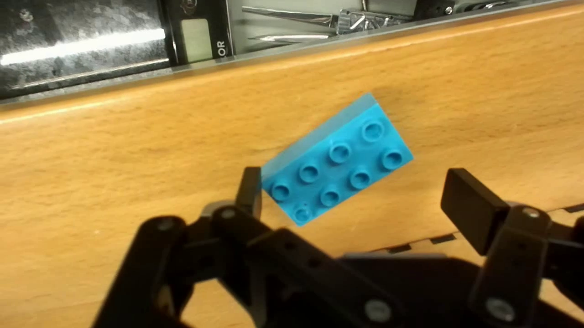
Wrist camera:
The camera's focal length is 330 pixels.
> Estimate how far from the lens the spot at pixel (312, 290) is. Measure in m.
Roughly 0.075 m.
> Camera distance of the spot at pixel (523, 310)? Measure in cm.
Roughly 6.7 cm.
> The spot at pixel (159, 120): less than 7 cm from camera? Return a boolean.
False
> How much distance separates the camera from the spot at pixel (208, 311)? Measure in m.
Roughly 0.245 m.
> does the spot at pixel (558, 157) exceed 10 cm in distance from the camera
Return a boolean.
True
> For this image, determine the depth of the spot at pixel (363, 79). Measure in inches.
Roughly 6.7 in.
